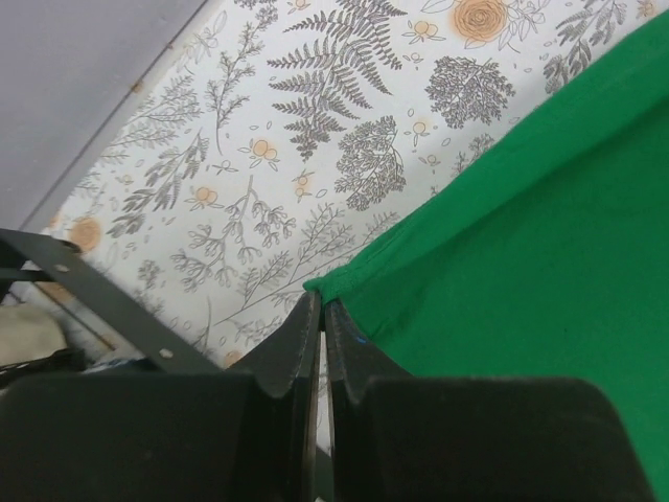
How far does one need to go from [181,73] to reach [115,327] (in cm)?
21.5

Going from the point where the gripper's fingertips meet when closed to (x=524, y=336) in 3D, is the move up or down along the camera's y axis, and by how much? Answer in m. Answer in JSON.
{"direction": "down", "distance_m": 0.023}

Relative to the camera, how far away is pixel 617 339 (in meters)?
0.203

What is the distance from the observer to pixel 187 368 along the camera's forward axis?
0.248 metres

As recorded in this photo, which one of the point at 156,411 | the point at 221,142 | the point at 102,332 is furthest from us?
the point at 221,142

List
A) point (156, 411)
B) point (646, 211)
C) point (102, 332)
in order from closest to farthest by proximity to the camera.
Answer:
point (156, 411), point (646, 211), point (102, 332)

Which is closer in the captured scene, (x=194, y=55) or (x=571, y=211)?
(x=571, y=211)

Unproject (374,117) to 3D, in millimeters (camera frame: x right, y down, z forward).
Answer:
(37, -104, 312)

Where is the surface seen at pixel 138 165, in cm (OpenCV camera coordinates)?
(-15.3, -7.2, 33.2)

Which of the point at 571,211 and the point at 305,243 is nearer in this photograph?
the point at 571,211

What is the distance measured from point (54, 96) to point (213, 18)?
139 millimetres

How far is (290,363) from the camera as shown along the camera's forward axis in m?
0.085

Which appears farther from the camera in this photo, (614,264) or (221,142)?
(221,142)

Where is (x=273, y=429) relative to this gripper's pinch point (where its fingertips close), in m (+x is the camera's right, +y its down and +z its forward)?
(-0.005, 0.002, -0.102)

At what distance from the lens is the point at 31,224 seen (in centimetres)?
34.0

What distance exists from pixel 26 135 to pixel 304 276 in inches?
9.31

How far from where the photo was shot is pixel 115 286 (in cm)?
30.1

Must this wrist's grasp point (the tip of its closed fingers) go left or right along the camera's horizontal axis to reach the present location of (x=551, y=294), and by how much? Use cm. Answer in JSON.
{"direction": "right", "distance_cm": 11.4}

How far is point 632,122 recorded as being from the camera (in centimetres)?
20.2

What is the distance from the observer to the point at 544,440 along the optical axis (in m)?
0.031

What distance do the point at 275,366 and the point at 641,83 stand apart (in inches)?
8.92

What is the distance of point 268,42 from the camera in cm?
33.0

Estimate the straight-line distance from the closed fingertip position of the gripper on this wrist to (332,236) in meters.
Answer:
0.159

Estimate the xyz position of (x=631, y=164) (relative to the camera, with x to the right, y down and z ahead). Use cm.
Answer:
(15.3, -4.5, 20.2)

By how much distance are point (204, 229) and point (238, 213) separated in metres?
0.030

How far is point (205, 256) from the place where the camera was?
0.316 m

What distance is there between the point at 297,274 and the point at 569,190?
18.2 cm
